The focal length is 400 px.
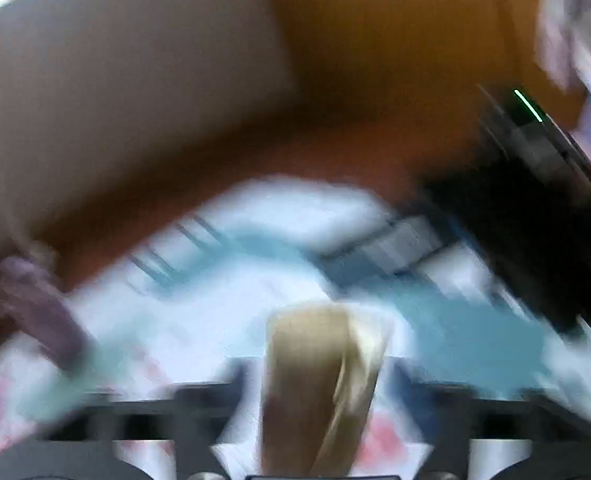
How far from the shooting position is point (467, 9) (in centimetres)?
95.3

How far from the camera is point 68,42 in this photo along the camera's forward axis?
118.3cm

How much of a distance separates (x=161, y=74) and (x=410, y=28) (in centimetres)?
95.1

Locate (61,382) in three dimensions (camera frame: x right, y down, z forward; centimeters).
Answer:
(-38.8, 22.3, 53.7)

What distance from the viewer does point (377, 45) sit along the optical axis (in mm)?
1288

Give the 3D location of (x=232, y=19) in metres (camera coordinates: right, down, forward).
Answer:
(-0.286, -0.962, 1.521)

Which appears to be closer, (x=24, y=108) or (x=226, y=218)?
(x=226, y=218)

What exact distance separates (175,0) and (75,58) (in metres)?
0.462

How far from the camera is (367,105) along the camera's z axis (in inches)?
56.71

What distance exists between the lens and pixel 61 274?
92.9cm

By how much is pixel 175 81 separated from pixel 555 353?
5.132ft

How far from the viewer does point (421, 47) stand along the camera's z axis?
116.0cm

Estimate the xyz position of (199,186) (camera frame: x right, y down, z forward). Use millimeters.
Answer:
(-282, -161, 1140)

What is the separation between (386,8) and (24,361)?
143.4 centimetres

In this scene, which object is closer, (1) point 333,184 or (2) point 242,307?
(2) point 242,307

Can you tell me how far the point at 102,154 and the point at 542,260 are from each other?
153.3cm

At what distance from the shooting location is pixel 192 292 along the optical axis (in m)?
0.649

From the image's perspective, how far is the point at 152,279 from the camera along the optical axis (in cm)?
73.0

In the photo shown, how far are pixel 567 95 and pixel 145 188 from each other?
137.4cm

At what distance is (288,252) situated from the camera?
2.183ft

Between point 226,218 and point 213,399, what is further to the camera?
point 226,218

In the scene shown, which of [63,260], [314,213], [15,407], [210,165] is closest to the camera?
[15,407]

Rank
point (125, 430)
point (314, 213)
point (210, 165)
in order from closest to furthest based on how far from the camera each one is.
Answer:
point (125, 430) < point (314, 213) < point (210, 165)
